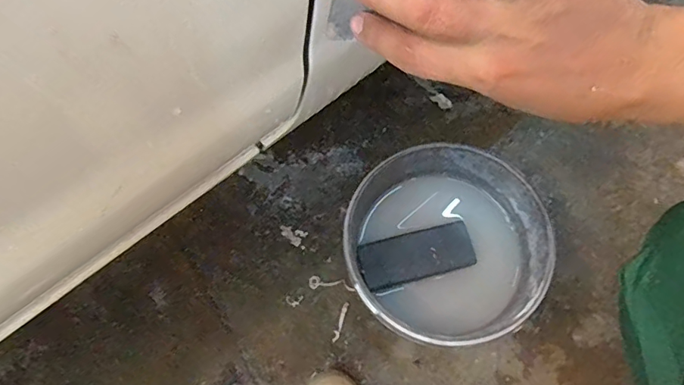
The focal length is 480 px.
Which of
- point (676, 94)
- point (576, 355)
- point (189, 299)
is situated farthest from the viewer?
point (189, 299)

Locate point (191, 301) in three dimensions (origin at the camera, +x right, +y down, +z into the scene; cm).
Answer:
(-24.2, 17.5, 77.5)

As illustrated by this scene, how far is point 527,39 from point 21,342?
33.96 inches

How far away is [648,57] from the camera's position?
9.56 inches

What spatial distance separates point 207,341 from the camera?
75.0 cm

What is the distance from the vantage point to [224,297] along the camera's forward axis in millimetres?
768

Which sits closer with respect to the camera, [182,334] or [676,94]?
[676,94]

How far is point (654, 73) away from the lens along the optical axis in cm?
24.4

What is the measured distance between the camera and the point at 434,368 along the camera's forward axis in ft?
2.341

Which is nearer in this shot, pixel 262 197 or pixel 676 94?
pixel 676 94

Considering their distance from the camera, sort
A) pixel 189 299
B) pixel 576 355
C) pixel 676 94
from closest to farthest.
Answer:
1. pixel 676 94
2. pixel 576 355
3. pixel 189 299

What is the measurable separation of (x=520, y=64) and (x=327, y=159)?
23.85 inches

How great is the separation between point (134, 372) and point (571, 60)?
75.7 cm

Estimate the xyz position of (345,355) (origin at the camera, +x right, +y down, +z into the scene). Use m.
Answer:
(0.005, 0.247, 0.729)

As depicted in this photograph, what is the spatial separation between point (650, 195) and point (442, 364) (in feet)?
1.450

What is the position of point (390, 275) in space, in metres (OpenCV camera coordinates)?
(0.061, 0.103, 0.599)

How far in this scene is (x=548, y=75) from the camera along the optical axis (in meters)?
0.252

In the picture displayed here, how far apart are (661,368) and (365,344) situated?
0.397 metres

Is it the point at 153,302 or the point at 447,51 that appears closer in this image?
the point at 447,51

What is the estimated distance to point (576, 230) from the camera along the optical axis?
76.9 cm

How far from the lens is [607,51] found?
0.244m

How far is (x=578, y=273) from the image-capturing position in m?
0.742

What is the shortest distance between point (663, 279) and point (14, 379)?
898 millimetres
